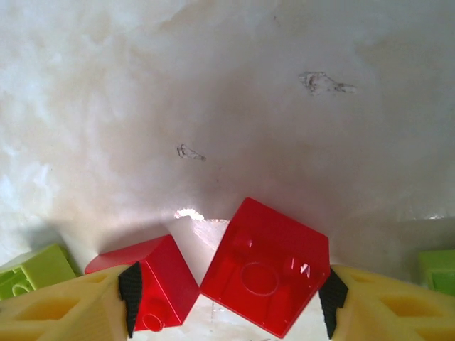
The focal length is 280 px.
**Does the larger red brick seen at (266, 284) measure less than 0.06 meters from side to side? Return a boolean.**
true

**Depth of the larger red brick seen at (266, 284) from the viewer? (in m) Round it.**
0.09

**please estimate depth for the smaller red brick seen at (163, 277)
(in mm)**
110

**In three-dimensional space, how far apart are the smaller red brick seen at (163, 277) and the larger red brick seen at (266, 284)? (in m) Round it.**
0.04

